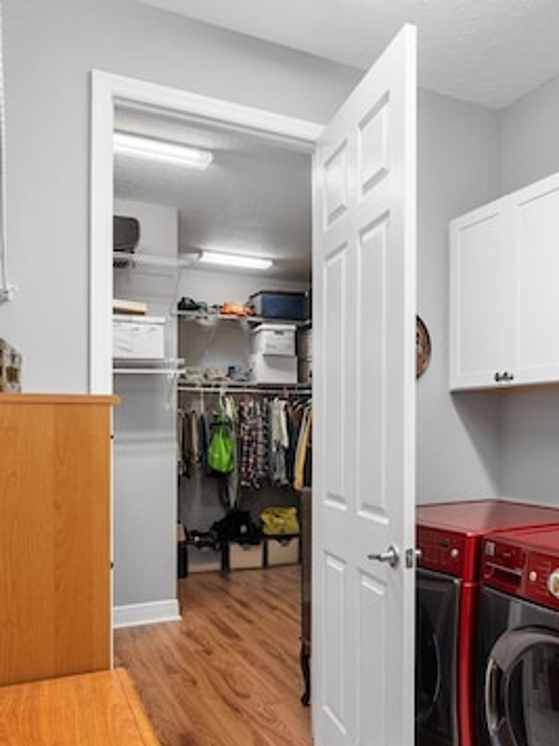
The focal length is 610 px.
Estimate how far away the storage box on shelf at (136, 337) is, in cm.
386.3
